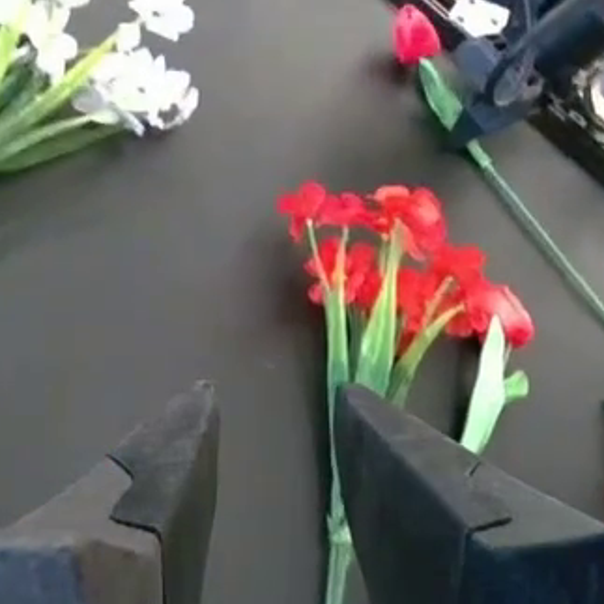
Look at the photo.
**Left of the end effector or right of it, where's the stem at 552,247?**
Right

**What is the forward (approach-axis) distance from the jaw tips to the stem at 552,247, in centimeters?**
36.5 cm

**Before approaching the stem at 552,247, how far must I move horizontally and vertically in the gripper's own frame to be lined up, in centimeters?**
24.3 cm right, then 6.1 cm down

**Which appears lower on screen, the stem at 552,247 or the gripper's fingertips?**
The gripper's fingertips

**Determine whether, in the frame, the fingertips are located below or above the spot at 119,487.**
Above

